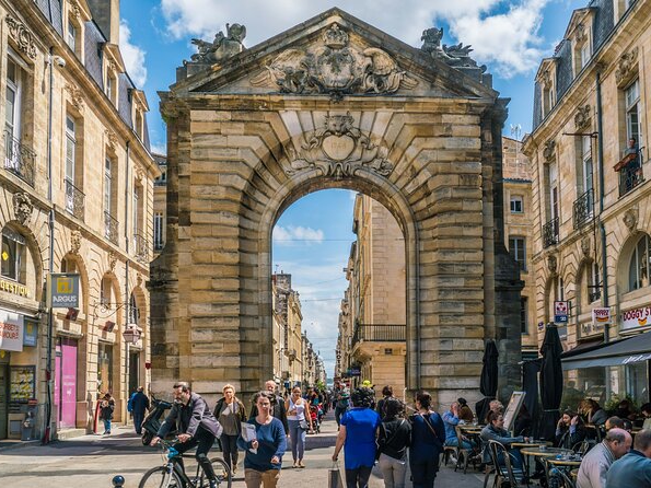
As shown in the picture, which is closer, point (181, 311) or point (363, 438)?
point (363, 438)

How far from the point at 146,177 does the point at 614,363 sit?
80.1 ft

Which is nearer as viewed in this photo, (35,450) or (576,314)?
(35,450)

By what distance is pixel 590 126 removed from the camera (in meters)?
26.5

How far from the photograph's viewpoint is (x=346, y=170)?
21653 mm

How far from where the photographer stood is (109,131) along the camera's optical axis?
98.5 feet

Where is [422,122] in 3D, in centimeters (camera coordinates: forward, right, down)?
(2135, 226, -284)

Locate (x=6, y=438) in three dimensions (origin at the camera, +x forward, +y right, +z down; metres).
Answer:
(22.17, -7.68, 4.67)

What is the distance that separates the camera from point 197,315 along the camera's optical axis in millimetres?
20575

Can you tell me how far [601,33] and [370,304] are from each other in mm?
24528

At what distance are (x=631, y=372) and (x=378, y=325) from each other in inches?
773

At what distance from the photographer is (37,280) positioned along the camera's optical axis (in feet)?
74.1

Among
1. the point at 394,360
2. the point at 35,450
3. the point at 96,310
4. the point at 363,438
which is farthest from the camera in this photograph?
the point at 394,360

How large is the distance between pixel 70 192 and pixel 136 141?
779 centimetres

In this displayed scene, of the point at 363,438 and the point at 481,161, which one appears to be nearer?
the point at 363,438

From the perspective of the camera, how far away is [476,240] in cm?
2125

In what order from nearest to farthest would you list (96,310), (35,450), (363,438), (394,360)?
(363,438), (35,450), (96,310), (394,360)

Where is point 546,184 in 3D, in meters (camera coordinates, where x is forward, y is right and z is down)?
(31.57, 7.61, -2.05)

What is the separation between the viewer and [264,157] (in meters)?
21.3

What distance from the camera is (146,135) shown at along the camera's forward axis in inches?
1434

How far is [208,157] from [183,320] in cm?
376

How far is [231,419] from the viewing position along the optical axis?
13.0 metres

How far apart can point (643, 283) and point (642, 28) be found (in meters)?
6.09
